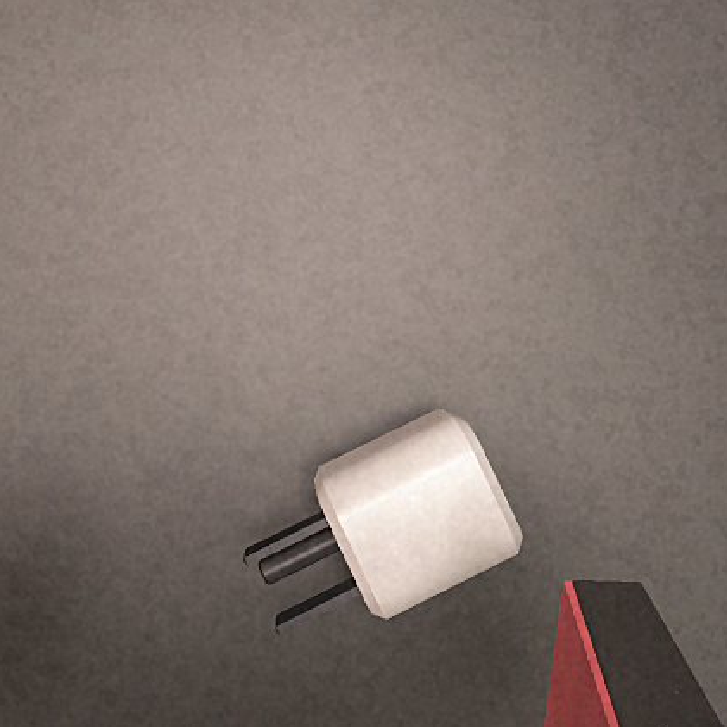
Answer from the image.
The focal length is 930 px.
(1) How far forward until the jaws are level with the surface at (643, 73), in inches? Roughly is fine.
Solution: 4
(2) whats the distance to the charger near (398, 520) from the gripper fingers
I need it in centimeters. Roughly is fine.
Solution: 4
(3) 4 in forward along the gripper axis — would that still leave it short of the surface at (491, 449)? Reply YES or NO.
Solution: NO
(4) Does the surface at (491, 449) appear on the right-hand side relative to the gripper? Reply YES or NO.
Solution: YES
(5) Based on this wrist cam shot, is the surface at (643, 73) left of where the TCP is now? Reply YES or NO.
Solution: NO
